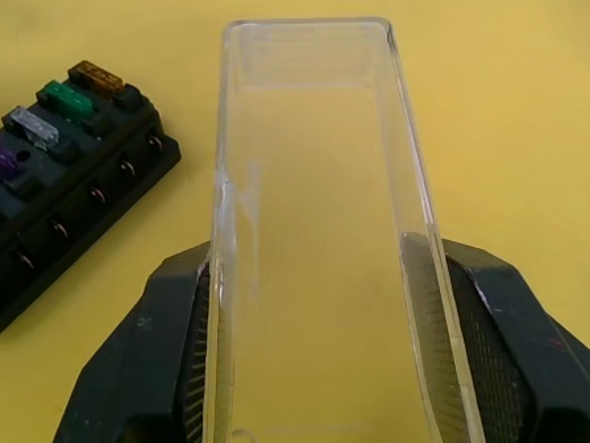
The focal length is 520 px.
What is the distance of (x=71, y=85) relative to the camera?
193 mm

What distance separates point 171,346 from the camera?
0.213 feet

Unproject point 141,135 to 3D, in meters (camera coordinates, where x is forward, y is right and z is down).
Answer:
(0.185, -0.056, -0.031)

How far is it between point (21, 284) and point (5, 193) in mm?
29

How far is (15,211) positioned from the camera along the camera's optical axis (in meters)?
0.153

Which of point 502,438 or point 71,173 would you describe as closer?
point 502,438

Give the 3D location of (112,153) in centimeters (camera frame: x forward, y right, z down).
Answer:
(17.7, -6.4, -2.4)

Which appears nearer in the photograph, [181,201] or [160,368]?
[160,368]

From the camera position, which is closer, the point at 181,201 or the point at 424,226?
the point at 424,226

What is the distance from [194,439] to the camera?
6.4 centimetres

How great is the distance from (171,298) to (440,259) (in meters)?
0.043

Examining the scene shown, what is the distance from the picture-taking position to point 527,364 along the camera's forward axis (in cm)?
6.3

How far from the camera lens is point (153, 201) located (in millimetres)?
197

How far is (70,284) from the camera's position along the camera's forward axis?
0.175m

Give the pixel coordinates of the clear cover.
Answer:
(325,232)

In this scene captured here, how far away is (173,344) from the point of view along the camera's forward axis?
6.5 centimetres

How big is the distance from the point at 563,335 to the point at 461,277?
0.054 feet
